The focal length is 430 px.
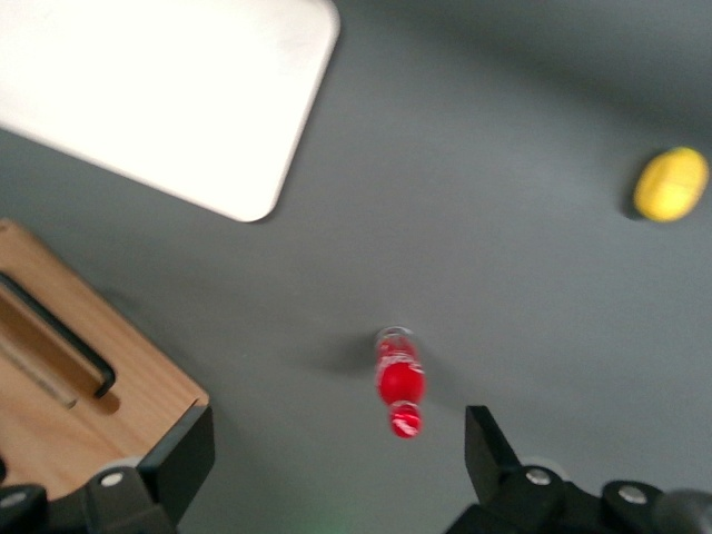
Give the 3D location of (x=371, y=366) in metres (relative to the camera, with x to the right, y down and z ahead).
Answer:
(0.013, 0.134, 0.582)

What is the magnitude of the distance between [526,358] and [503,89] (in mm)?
347

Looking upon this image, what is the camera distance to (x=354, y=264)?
0.549 meters

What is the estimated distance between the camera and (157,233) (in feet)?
1.768

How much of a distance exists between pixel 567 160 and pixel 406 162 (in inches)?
7.75

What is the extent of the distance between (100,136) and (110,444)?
35.1 cm

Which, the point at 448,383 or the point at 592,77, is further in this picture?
the point at 448,383

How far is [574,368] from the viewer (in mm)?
582

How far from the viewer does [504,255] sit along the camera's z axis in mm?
546

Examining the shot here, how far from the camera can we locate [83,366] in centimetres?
45.6

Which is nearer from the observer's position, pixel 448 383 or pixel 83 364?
pixel 83 364

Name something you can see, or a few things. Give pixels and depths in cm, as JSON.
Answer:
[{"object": "cabinet", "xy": [124, 379], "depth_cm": 49.1}]

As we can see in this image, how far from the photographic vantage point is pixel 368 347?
575mm

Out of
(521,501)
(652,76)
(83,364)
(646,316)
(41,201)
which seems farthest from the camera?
(646,316)

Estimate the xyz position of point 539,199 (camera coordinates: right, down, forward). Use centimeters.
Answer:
(22.0, -8.4, 53.0)

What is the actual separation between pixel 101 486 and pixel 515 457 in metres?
0.099

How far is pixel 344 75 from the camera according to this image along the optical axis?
1.628ft

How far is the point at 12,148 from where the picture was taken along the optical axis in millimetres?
513
